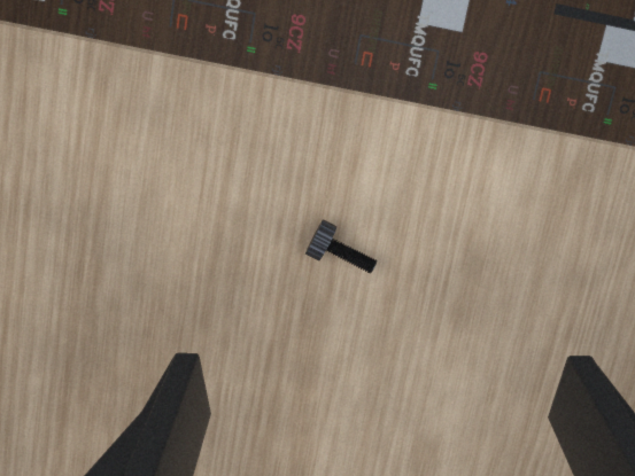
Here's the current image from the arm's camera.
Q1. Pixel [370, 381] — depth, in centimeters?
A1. Along the camera's viewing axis, pixel [370, 381] is 25.6 cm out.

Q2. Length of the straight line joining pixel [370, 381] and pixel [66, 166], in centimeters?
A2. The estimated distance from pixel [66, 166] to pixel [370, 381] is 18.9 cm.

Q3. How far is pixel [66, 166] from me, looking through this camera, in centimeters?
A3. The distance between the lens and pixel [66, 166] is 24.2 cm.

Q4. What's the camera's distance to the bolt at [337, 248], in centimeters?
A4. The bolt at [337, 248] appears at a camera distance of 23.4 cm.

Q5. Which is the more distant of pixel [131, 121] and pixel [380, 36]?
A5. From the camera's viewpoint, the farther of pixel [131, 121] and pixel [380, 36] is pixel [380, 36].

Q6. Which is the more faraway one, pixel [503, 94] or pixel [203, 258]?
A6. Of pixel [503, 94] and pixel [203, 258], the one farther from the camera is pixel [503, 94].

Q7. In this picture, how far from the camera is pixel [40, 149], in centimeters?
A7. From the viewpoint of this photo, pixel [40, 149] is 24.1 cm away.

